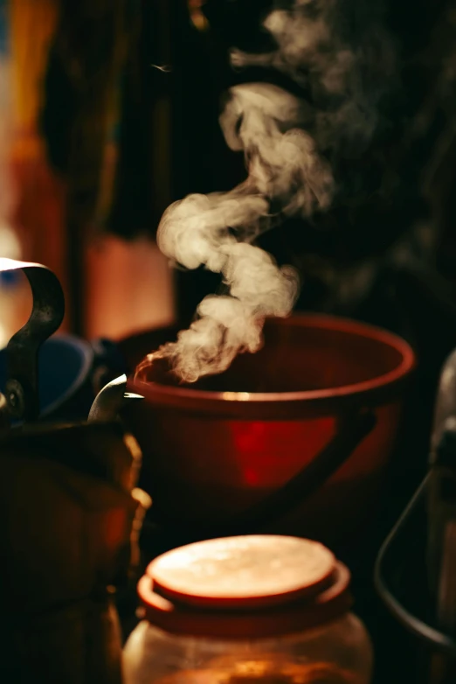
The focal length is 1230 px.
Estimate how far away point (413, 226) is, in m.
1.267
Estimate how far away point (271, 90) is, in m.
1.185
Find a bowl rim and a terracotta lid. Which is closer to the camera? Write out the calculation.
Bowl rim: at (298, 397), depth ~ 86.8 cm
Terracotta lid: at (245, 588), depth ~ 71.7 cm
Depths: 71.7 < 86.8
Closer to the camera: terracotta lid
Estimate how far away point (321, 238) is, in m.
1.269
